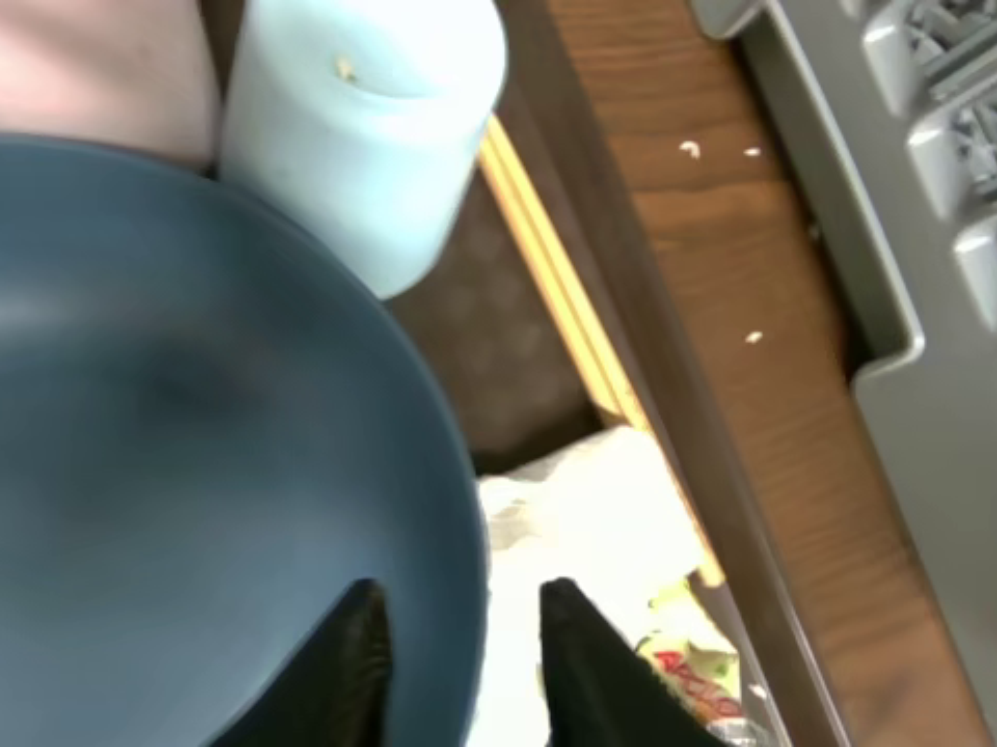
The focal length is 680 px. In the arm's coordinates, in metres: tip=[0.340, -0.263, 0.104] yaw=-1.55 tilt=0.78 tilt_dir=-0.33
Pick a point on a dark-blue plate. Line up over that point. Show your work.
Dark-blue plate: pixel (86, 416)
Going straight down, the gripper lands at: (341, 582)
Error right in the image ≈ -0.072 m
Error up in the image ≈ 0.043 m
Image right, in the arm's axes = (cos(yaw), sin(yaw)) = (cos(-1.55), sin(-1.55)) = (0.021, -1.000)
Image up, in the arm's axes = (-sin(yaw), cos(yaw)) = (1.000, 0.021)
Move = error right × image right + error up × image up = -0.072 × (0.021, -1.000) + 0.043 × (1.000, 0.021) = (0.041, 0.073) m
Goal = tip + move = (0.340, -0.263) + (0.041, 0.073) = (0.381, -0.190) m
Distance to move = √(0.041² + 0.073²) = 0.084 m
Lined up to begin with (within 0.02 m)? 0.084 ≥ 0.02, so no
